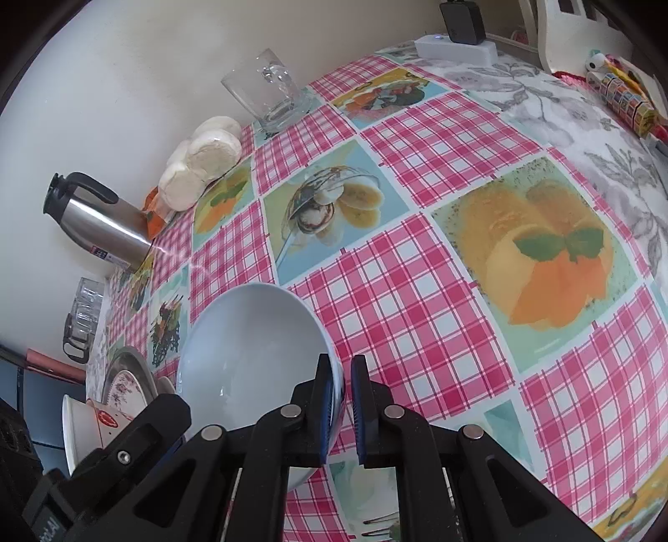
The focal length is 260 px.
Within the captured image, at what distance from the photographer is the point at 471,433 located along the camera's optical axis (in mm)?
60

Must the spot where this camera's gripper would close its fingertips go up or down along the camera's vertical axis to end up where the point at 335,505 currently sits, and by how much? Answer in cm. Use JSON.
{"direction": "down", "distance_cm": 9.6}

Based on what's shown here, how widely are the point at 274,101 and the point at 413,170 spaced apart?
0.249 m

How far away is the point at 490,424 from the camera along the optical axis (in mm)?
104

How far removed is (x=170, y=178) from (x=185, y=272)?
0.486ft

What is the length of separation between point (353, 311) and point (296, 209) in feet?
0.373

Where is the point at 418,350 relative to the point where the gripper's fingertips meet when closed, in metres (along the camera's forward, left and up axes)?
(0.007, -0.043, 0.005)

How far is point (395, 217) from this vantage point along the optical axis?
0.170 meters

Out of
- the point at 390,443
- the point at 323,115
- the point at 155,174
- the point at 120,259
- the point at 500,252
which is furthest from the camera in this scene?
the point at 155,174

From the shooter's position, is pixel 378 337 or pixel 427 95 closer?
pixel 378 337

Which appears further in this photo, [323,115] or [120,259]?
[120,259]

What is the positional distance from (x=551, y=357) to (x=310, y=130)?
31.8 centimetres

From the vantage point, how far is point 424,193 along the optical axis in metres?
0.166

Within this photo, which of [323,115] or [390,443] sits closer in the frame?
[390,443]

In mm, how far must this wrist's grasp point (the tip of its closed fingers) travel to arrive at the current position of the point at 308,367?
18

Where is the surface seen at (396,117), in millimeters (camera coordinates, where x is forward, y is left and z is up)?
(207, -58, 177)

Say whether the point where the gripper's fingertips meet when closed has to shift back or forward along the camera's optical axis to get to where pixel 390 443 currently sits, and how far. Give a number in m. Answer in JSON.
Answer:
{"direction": "back", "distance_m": 0.064}

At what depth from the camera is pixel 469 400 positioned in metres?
0.114

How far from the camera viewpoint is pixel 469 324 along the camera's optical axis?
0.127 metres

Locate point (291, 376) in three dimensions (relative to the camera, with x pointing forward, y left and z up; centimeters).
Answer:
(13.7, 2.7, -4.6)

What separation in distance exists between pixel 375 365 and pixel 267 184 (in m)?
0.219

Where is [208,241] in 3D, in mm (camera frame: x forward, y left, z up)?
(279, 157, 63)

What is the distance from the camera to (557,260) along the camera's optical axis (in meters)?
0.110

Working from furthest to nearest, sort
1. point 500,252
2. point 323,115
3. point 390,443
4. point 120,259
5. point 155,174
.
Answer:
point 155,174, point 120,259, point 323,115, point 500,252, point 390,443

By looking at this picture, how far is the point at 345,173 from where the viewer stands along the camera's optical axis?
0.208m

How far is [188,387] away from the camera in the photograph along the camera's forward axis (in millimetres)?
131

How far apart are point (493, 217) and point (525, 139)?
0.314 feet
